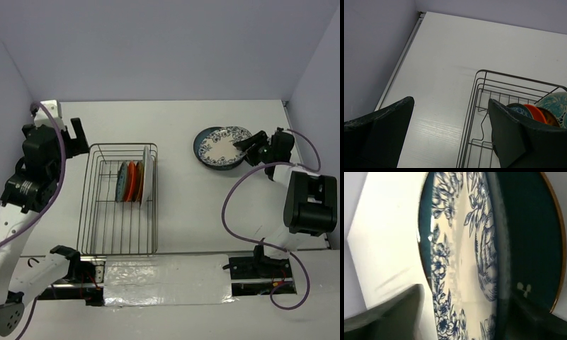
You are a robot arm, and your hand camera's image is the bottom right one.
lateral correction for the orange-edged dark plate at (532, 244): 6 centimetres right.
fingertips to the orange-edged dark plate at (532, 244) along approach axis: 4 centimetres.
